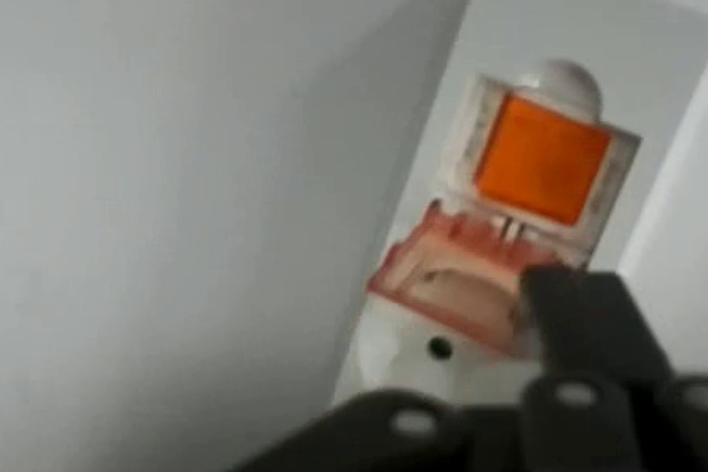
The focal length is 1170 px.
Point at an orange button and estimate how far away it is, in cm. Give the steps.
Location: (541, 163)
Endpoints: (488, 142), (593, 181)
Span in pixels = √((593 - 488)² + (181 - 142)²) = 112 px
True span ≈ 2.2 cm
Distance from the camera = focal length × true span / span in pixels = 1170 × 2.2 / 112 = 23.0 cm
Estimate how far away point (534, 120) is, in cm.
22.7
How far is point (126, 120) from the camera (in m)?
0.292
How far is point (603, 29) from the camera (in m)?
0.215
